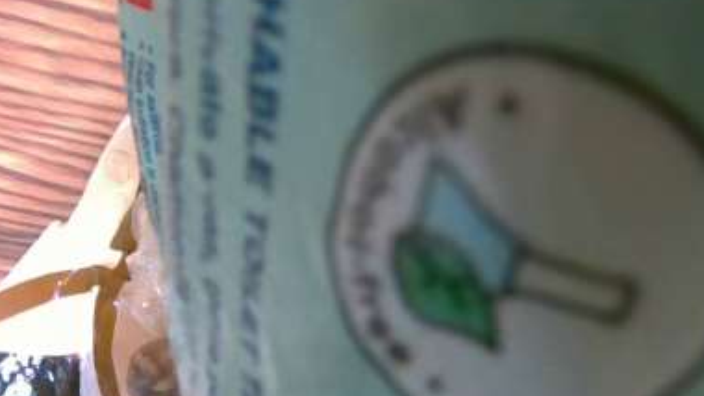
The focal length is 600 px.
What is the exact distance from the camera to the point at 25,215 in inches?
6.33

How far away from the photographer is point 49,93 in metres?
0.160

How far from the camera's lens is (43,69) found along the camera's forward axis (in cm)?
16.0

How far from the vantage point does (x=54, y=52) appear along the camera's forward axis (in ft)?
0.525

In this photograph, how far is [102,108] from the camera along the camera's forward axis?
0.161m
